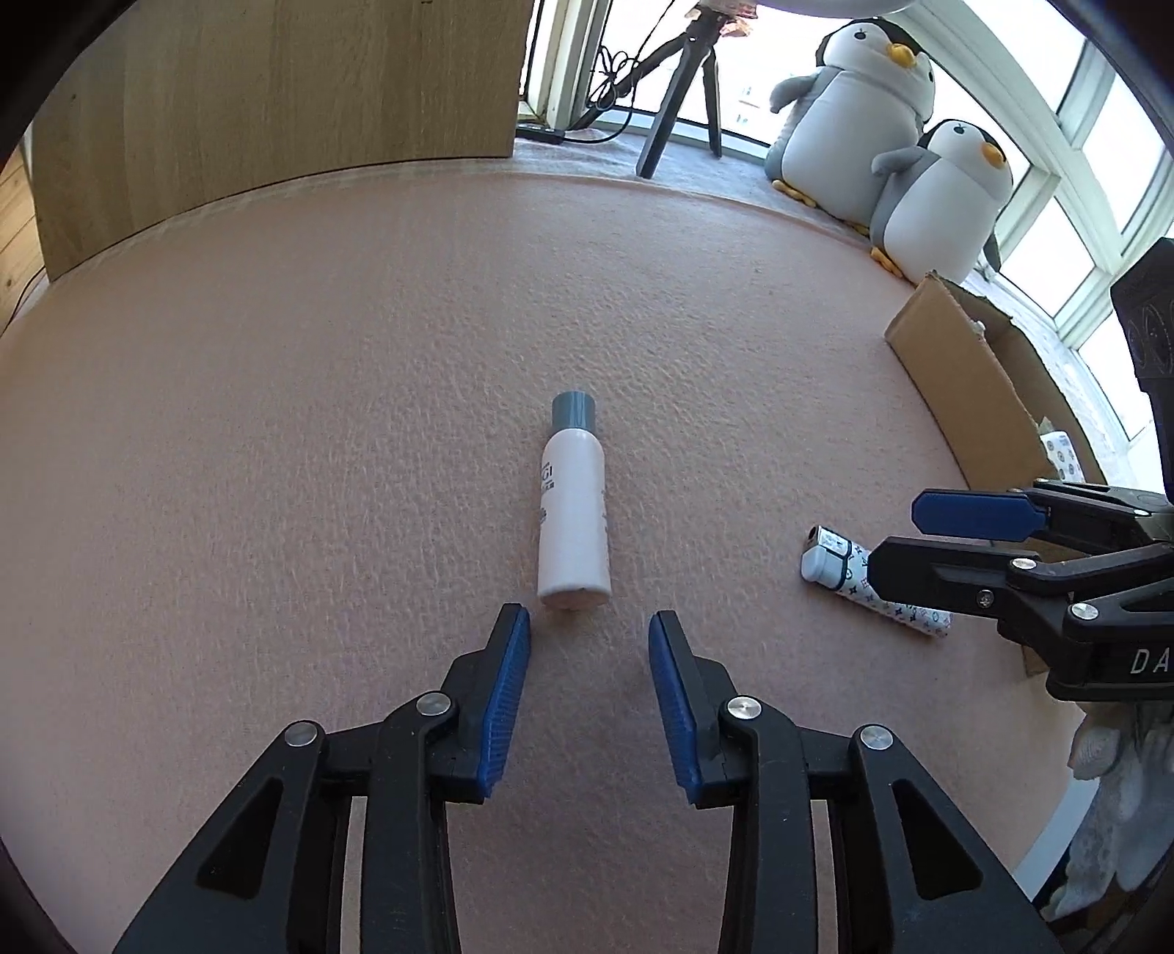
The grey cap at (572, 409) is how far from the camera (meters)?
roughly 0.151 meters
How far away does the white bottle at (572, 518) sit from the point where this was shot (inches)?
roughly 4.9 inches
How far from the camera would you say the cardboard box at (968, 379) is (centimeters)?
roughly 19.3 centimeters
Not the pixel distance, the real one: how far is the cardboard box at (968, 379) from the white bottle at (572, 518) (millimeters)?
roughly 253 millimeters
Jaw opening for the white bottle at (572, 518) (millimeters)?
roughly 18 millimeters
